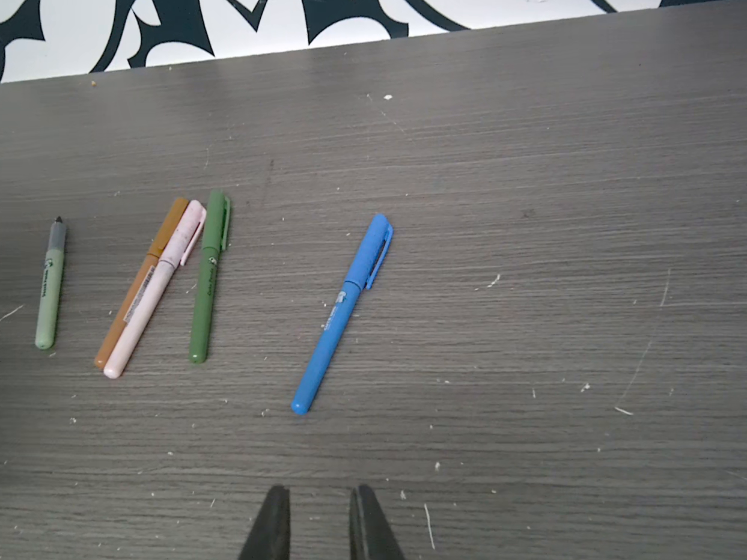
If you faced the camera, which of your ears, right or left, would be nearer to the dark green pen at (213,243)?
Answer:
Right
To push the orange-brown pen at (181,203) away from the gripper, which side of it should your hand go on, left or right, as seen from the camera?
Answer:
Right
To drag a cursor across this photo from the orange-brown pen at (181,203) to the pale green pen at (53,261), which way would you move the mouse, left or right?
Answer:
Left
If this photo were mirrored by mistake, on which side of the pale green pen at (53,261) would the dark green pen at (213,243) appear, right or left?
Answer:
Left
